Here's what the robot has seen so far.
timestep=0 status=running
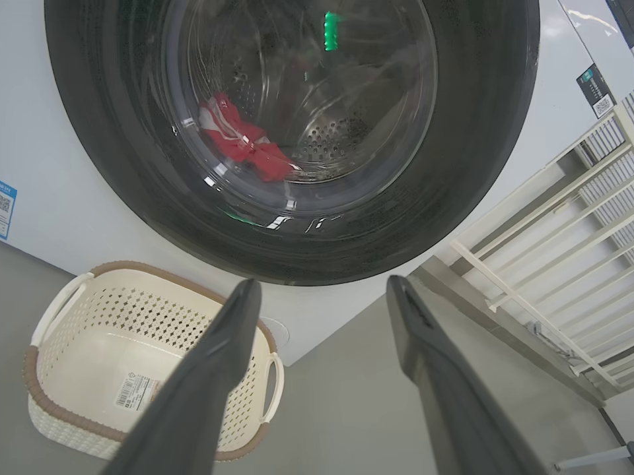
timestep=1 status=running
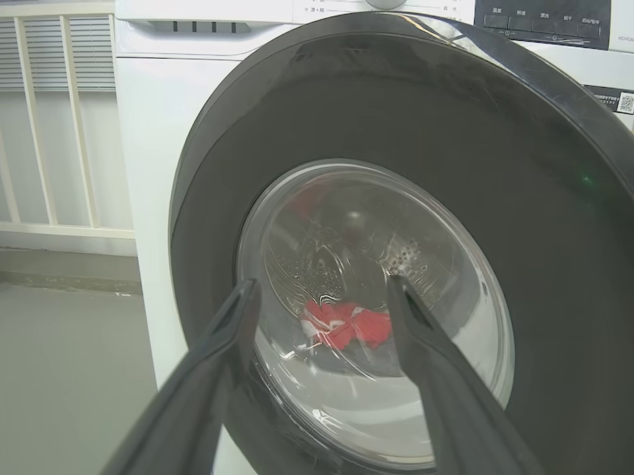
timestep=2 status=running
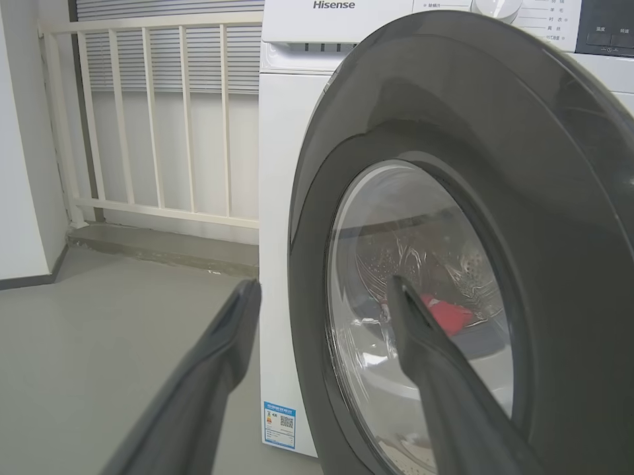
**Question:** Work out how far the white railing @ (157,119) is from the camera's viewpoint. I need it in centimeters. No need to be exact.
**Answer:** 150 centimetres

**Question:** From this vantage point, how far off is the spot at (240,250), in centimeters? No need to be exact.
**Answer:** 159 centimetres

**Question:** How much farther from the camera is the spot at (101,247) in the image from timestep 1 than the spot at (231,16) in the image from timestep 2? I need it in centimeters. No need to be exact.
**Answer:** 25 centimetres

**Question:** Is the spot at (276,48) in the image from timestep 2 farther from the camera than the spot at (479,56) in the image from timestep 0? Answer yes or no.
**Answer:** yes

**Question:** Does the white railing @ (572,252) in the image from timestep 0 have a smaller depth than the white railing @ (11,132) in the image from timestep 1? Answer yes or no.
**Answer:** no

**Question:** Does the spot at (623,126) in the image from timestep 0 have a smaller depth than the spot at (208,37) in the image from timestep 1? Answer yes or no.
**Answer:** no

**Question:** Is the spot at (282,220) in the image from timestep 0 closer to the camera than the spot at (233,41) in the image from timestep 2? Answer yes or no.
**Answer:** yes

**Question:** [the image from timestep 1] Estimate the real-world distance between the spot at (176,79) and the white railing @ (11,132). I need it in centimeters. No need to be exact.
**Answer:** 141 centimetres

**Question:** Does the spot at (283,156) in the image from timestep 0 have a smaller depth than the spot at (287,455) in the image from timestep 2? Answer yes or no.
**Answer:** yes

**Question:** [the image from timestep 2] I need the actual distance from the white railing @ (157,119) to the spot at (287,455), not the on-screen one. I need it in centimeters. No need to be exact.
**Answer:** 146 centimetres

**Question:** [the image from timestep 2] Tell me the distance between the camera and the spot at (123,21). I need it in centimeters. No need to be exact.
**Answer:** 135 centimetres

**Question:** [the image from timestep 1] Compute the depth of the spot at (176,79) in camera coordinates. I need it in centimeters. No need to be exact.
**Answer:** 37 centimetres

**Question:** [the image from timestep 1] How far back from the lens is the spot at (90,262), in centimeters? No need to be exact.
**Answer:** 145 centimetres

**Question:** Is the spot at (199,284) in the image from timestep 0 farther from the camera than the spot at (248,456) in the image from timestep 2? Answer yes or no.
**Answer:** no

